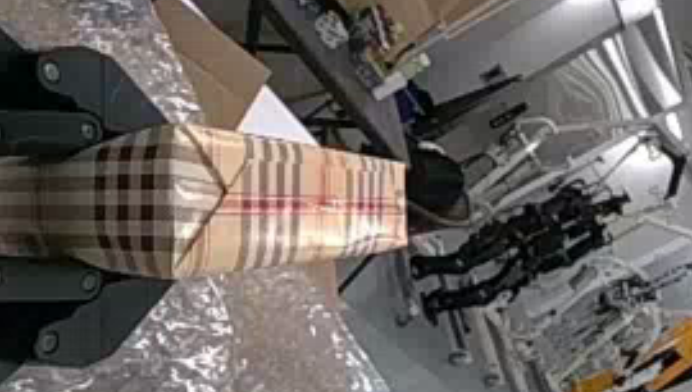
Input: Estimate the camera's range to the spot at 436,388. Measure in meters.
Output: 2.941
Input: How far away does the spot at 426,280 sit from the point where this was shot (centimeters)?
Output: 358.4
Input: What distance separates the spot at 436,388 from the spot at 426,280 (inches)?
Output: 31.7
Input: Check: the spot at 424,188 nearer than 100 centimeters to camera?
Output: No.
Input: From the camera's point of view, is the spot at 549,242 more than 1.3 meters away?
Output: Yes.
